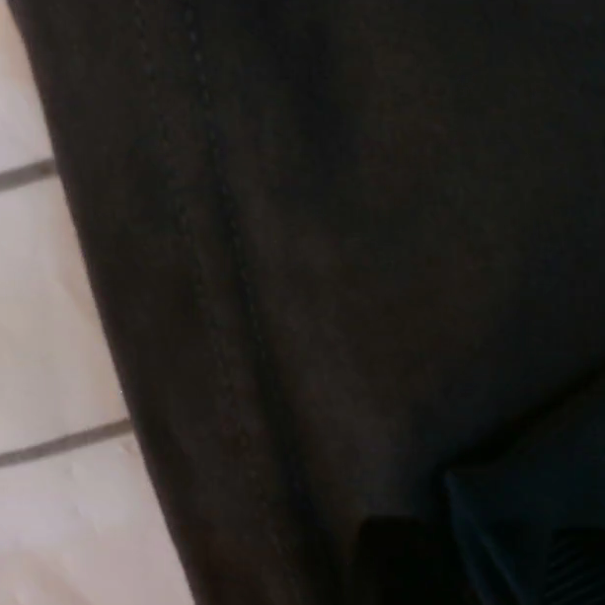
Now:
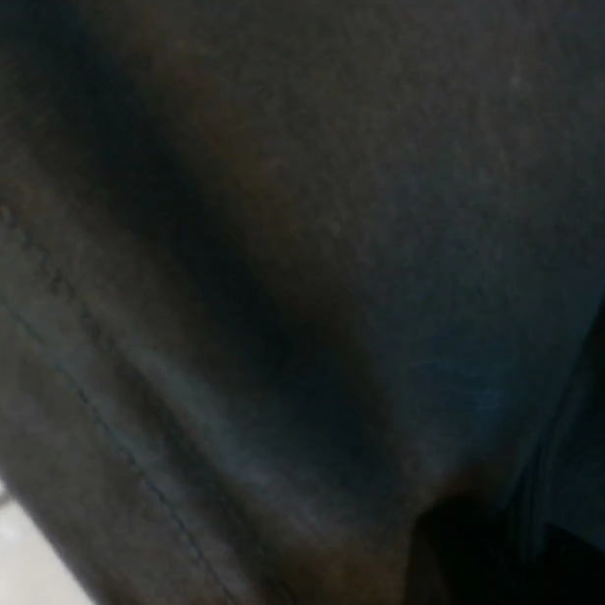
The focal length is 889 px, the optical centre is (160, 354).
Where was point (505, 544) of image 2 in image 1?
on the gripper
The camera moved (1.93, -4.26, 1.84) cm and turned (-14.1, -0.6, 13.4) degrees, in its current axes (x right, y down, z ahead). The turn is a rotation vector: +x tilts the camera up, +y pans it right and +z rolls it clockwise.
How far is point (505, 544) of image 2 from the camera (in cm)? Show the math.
In image 1: it moves with the camera, so can't triangulate
Depth ≈ 10.7 cm
